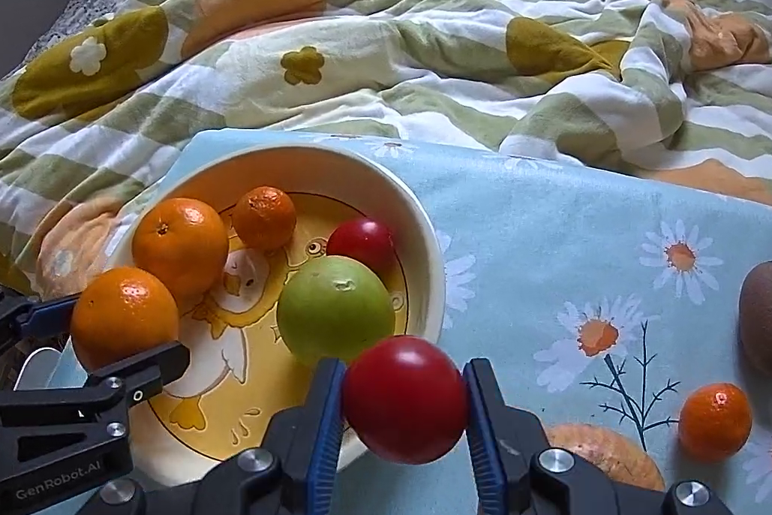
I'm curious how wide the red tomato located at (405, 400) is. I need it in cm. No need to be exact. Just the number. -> 3
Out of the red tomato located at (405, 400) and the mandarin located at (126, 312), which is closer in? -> red tomato
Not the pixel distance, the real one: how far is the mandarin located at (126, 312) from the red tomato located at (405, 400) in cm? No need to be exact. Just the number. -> 15
